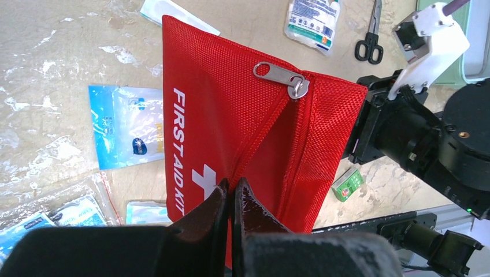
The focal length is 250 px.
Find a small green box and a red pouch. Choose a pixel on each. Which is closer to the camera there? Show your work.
Small green box: pixel (349, 182), depth: about 43.8 cm
Red pouch: pixel (244, 132), depth: about 12.2 cm
Comparison: 12.2 < 43.8
Closer: red pouch
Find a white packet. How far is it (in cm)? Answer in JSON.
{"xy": [312, 17], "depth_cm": 34.9}
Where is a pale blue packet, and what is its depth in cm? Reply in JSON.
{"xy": [38, 219], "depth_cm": 25.7}
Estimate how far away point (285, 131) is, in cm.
11.9
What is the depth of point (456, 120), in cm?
15.3
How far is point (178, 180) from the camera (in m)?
0.197
